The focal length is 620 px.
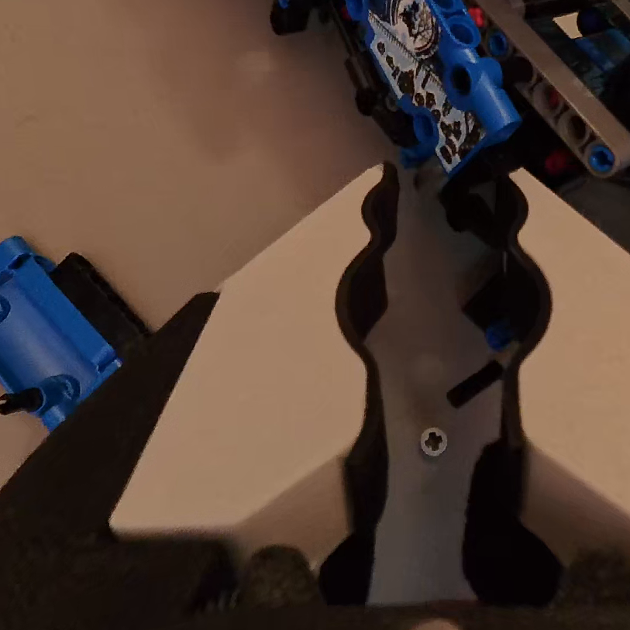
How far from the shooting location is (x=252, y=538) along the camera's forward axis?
69 mm

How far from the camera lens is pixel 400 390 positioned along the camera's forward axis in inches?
7.22

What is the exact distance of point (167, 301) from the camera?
199mm

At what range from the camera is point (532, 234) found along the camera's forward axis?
0.328 ft

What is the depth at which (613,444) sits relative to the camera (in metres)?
0.068
